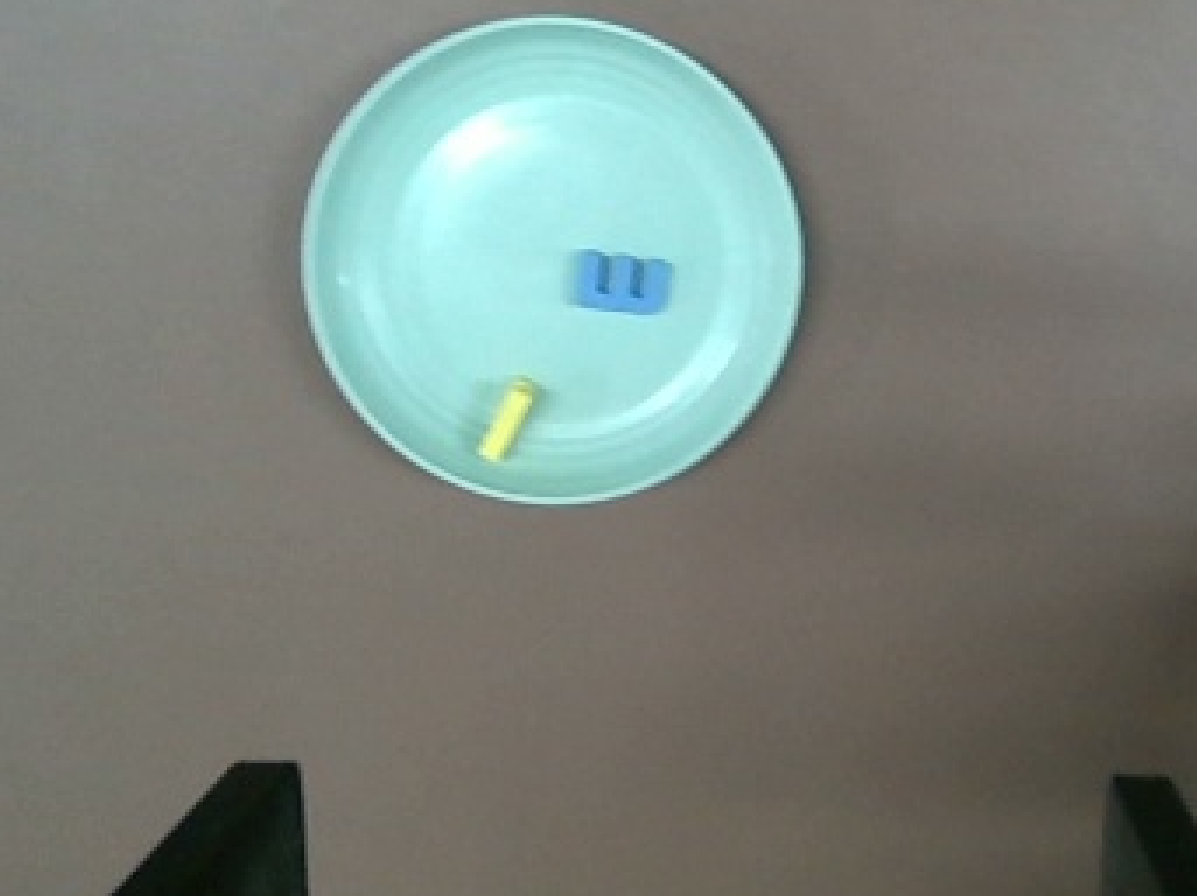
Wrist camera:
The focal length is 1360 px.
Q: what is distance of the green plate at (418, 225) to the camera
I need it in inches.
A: 22.0
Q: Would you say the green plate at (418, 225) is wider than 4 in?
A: yep
